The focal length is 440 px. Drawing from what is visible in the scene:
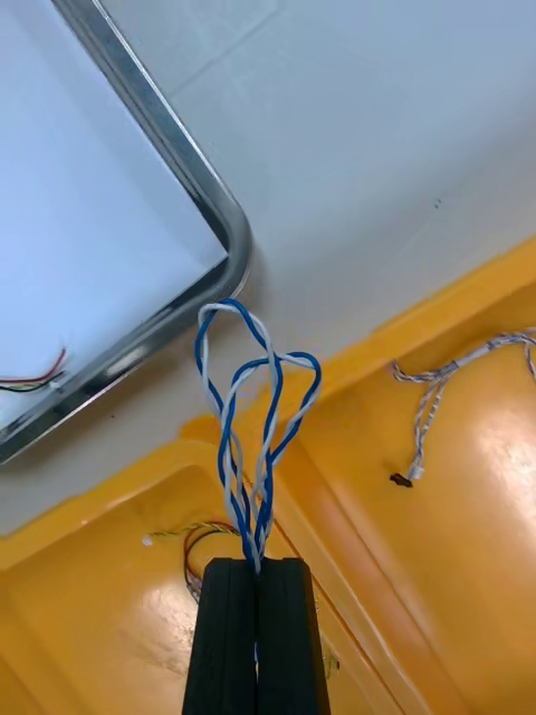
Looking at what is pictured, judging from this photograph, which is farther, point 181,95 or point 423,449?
point 423,449

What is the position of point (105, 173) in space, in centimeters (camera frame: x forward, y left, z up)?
(27.1, 9.5, 11.3)

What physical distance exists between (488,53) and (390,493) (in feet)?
0.876

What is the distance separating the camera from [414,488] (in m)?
0.291

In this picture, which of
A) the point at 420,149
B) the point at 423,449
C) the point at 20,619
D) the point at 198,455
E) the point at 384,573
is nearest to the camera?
the point at 198,455

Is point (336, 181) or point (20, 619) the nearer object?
point (336, 181)

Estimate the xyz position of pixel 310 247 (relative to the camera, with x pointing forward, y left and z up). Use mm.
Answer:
(270, -32, 67)

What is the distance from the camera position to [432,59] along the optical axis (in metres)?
0.243

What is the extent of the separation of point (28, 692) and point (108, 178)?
0.408 meters

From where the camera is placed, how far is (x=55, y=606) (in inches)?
13.39

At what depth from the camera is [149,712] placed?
0.352 metres

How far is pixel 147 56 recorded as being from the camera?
256 millimetres

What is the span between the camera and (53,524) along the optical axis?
0.822 feet

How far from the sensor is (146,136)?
26.5 cm

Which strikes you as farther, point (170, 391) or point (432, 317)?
point (170, 391)

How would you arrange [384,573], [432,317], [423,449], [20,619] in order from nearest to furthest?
[432,317]
[423,449]
[384,573]
[20,619]

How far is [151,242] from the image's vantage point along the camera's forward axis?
0.277 metres

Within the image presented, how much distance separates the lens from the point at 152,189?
270 millimetres

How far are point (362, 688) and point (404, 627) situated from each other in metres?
0.076

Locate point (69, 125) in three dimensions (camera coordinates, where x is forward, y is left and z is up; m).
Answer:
(0.267, 0.115, 0.142)

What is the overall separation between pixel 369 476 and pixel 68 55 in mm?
321

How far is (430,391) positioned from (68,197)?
258 millimetres

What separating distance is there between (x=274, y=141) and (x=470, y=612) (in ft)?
1.118
